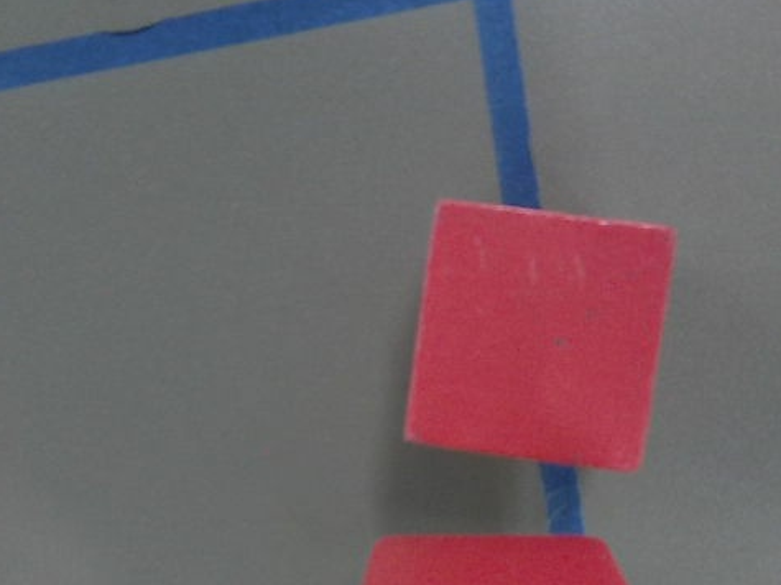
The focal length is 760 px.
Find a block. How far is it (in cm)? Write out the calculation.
Pixel: (543, 308)
Endpoints: (523, 457), (556, 214)
Span in the image = sqrt((556 - 523)^2 + (457 - 214)^2) = 245 px
Actual span: about 5.0 cm
Distance = focal length * actual span / span in the image = 760 * 5.0 / 245 = 15.5 cm
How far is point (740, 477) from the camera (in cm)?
20.6
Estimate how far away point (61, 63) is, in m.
0.206
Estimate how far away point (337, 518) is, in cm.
21.5
